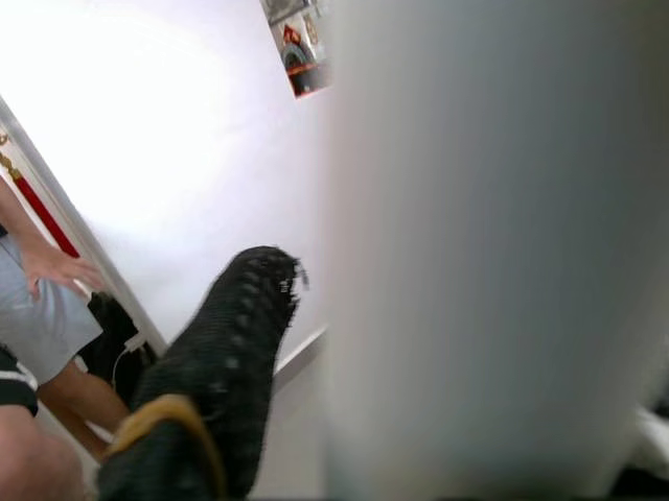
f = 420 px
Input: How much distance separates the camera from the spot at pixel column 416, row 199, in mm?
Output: around 82 mm
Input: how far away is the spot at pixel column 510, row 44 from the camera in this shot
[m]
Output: around 0.068 m
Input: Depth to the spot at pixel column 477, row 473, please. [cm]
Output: around 10.0 cm
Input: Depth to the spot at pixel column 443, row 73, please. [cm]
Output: around 7.3 cm
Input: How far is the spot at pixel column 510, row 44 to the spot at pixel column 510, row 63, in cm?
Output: around 0.3 cm
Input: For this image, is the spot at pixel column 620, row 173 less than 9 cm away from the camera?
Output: yes
